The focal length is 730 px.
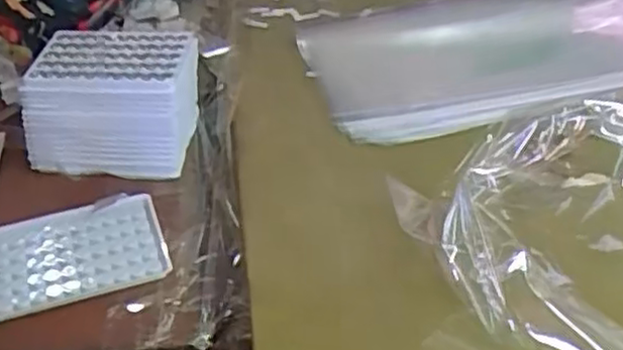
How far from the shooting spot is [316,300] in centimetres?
45.3

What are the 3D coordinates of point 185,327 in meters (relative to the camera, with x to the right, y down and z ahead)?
(-0.085, 0.102, 0.486)

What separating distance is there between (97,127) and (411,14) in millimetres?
301

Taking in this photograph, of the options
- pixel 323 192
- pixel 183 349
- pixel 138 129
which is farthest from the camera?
pixel 138 129

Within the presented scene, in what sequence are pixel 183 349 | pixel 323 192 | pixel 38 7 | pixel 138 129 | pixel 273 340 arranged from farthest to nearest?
pixel 38 7 → pixel 138 129 → pixel 323 192 → pixel 183 349 → pixel 273 340

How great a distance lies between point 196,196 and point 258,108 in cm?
8.7

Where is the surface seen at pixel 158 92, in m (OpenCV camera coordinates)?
(-0.120, -0.064, 0.568)

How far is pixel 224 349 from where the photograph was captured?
488mm

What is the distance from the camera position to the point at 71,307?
496 millimetres

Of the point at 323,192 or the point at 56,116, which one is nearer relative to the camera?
the point at 323,192

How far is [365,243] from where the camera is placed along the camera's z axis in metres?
0.49

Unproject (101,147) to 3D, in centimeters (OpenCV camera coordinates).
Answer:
(-17.3, -2.2, 59.9)

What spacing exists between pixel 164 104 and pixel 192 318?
17.5 centimetres

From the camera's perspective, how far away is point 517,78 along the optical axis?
2.018ft

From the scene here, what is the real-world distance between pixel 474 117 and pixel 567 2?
211 millimetres

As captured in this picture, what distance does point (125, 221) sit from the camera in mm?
561

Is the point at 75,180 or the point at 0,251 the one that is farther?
the point at 75,180

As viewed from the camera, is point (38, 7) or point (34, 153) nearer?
point (34, 153)

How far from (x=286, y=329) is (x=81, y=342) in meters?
0.15

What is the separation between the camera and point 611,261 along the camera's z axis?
509 millimetres

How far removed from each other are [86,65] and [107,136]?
2.60 inches

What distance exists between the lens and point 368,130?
0.58m

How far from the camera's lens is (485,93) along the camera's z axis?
60.1cm
